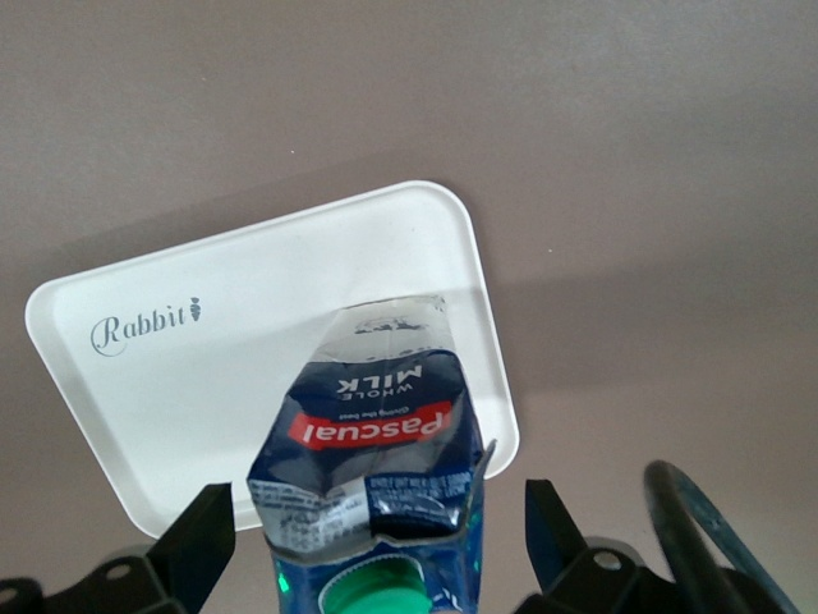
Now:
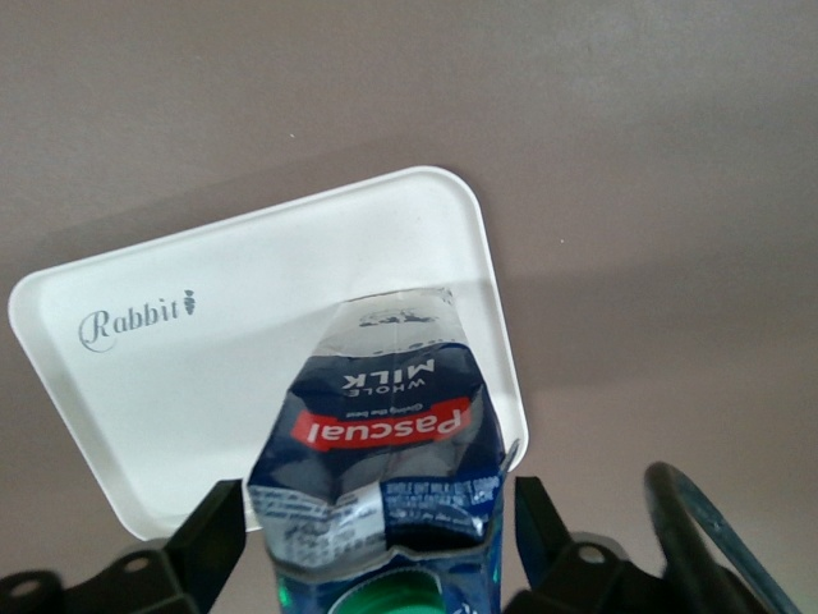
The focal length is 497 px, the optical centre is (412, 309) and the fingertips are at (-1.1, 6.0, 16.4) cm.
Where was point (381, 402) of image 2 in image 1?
[371, 405]
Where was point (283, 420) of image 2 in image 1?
[280, 421]
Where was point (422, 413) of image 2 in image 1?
[408, 416]
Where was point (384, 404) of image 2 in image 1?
[374, 407]
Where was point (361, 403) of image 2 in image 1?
[353, 406]
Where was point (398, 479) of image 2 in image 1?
[380, 474]
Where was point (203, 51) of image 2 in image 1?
[208, 73]
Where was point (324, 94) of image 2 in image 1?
[322, 112]
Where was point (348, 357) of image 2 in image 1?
[343, 363]
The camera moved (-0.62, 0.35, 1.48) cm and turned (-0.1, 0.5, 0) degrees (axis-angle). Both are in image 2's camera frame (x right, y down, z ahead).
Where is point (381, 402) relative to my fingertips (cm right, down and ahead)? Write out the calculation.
In image 1: (371, 405)
Lens distortion: small
Without the rotation = (371, 405) rotated by (0.1, -0.5, 0) degrees = (367, 404)
Shift in x = 367 - 381 = -14 px
Pixels from centre = 367 - 412 = -45 px
Depth = (focal length * move right - pixels from centre * move ahead) / shift = (497 * (-0.62) - (-45) * 1.48) / (-14) = (-308.14 - (-66.6)) / (-14) = -241.54 / (-14) = 17.3 cm
Right of the camera = (x - centre x) * depth / focal length = (381 - 412) * 17.3 / 497 = -1.1 cm
Down from the camera = (y - centre y) * depth / focal length = (402 - 309) * 17.3 / 497 = 3.2 cm
From the fingertips = (right, down, depth) - fingertips = (-1.1, 3.2, 17.3) - (-1.1, 6.0, 16.4) = (0.0, -2.8, 0.9) cm
Would the fingertips close on that exact spot? no
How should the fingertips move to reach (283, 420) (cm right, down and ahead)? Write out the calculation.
In image 1: (280, 421)
Lens distortion: small
Without the rotation = (280, 421) rotated by (0.1, -0.5, 0) degrees = (275, 420)
Shift in x = 275 - 283 = -8 px, too small to triangulate
Depth ≈ 15.5 cm
Right of the camera = (x - centre x) * depth / focal length = (283 - 412) * 15.5 / 497 = -4.0 cm
Down from the camera = (y - centre y) * depth / focal length = (420 - 309) * 15.5 / 497 = 3.5 cm
From the fingertips = (right, down, depth) - fingertips = (-4.0, 3.5, 15.5) - (-1.1, 6.0, 16.4) = (-2.9, -2.5, -0.9) cm
Would the fingertips close on that exact spot? no
